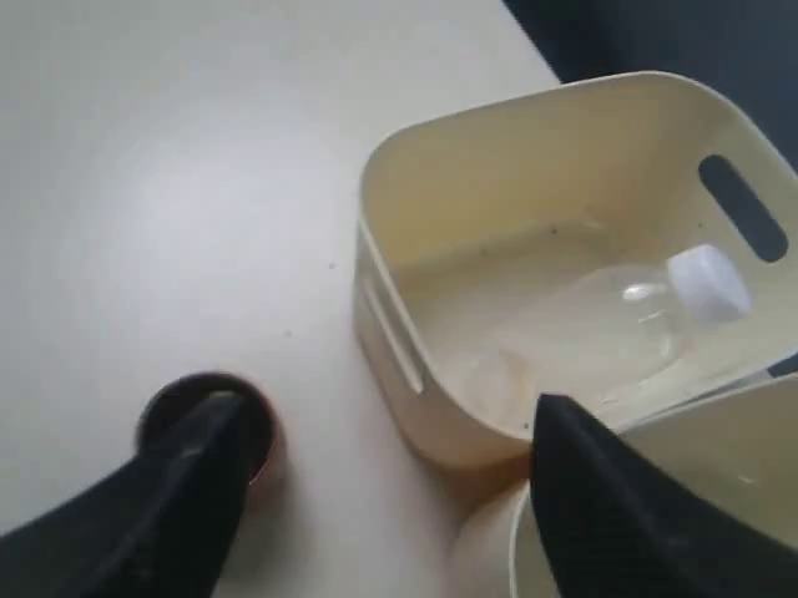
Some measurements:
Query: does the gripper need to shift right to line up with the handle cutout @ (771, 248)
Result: Yes.
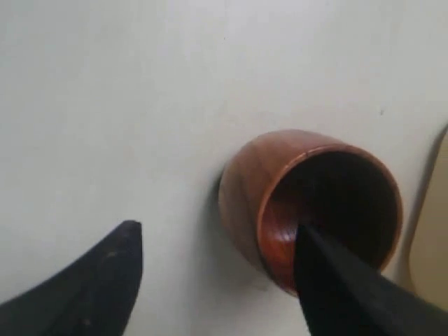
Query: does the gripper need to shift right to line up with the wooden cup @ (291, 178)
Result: Yes.
